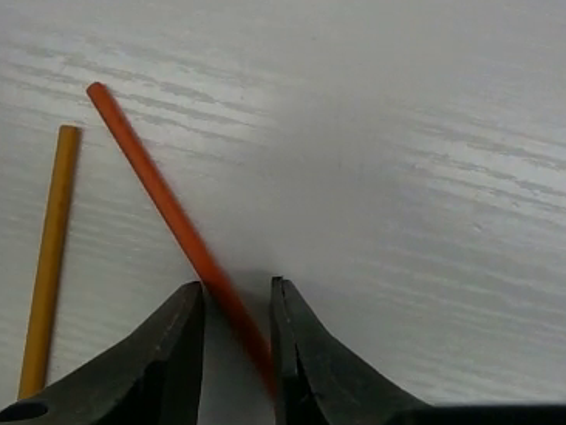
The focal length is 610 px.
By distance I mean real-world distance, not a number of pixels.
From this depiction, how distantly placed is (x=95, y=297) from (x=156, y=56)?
0.061 m

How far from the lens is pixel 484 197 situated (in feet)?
0.487

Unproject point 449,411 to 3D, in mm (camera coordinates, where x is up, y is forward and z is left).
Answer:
(-11, 34, -9)

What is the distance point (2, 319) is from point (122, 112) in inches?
2.38

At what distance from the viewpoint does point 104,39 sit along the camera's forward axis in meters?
0.145

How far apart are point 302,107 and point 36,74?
0.213ft

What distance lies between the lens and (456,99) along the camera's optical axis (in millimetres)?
146

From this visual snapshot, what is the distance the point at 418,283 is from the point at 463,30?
6.1 centimetres

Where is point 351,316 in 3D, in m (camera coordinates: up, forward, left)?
(-0.025, 0.151, -0.017)

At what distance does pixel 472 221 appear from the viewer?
149mm

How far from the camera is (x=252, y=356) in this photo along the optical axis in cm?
15.1

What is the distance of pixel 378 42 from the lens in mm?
145

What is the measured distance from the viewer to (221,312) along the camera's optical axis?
150 millimetres

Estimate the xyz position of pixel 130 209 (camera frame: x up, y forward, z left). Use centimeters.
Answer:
(0.1, 14.8, 3.7)

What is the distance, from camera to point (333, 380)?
8.7cm

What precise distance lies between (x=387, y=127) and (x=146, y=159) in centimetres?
5.8

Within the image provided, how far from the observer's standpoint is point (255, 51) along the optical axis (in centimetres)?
14.5

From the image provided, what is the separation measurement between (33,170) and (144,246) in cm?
3.3
